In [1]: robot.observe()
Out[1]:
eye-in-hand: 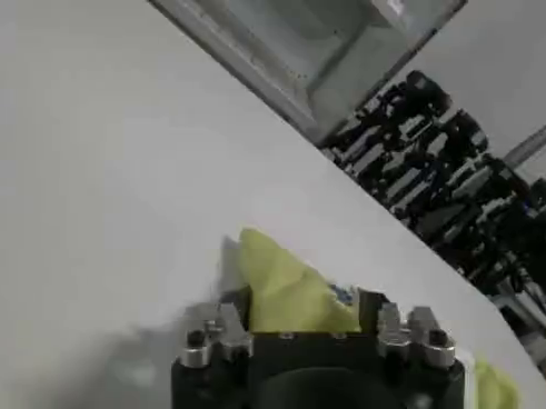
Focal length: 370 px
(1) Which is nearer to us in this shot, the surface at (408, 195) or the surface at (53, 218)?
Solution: The surface at (53, 218)
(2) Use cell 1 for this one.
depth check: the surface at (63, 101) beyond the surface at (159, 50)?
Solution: No
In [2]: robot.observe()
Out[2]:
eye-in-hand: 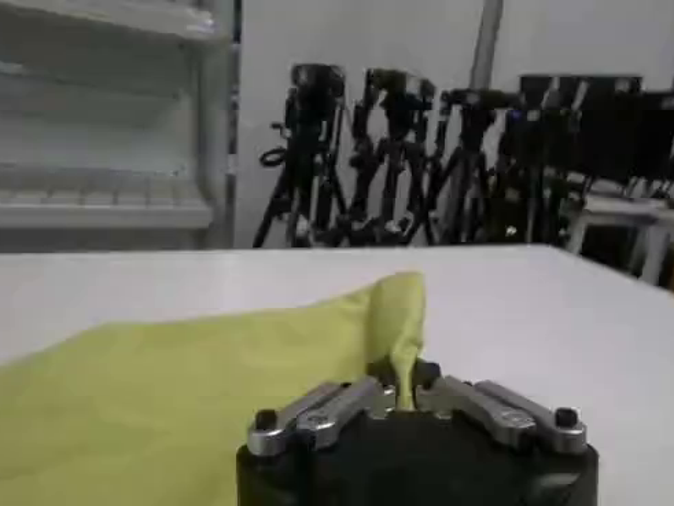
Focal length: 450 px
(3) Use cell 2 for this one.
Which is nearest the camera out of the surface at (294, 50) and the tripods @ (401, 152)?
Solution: The tripods @ (401, 152)
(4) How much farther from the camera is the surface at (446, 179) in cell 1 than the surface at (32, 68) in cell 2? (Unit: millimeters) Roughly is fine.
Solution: 274mm
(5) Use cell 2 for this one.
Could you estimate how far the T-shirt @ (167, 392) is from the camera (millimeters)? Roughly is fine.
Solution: 269mm
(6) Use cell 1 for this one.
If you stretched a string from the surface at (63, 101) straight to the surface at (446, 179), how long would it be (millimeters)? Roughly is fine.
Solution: 1382mm
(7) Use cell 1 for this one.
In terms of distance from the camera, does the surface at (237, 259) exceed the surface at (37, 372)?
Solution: Yes
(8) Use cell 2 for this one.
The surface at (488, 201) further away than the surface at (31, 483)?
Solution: Yes
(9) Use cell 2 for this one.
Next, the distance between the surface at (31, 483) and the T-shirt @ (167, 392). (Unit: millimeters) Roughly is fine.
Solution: 74mm
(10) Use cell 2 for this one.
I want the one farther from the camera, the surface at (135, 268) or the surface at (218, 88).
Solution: The surface at (218, 88)
